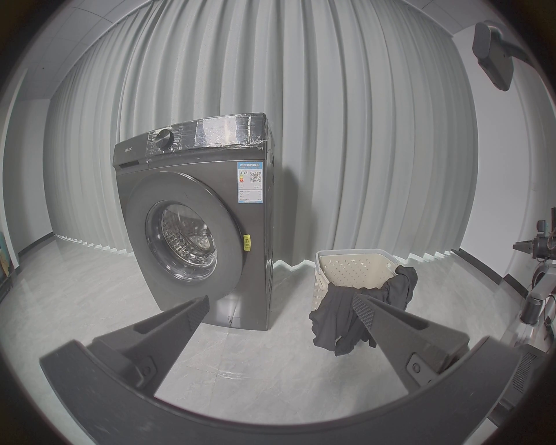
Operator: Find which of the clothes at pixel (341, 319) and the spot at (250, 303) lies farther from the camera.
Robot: the spot at (250, 303)
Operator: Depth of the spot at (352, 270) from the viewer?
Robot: 688 mm
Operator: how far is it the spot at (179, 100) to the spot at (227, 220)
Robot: 992 mm
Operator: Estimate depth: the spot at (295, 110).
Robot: 759 mm
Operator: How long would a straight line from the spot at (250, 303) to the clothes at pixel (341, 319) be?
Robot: 326 mm
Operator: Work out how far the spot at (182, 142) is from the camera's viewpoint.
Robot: 340 mm
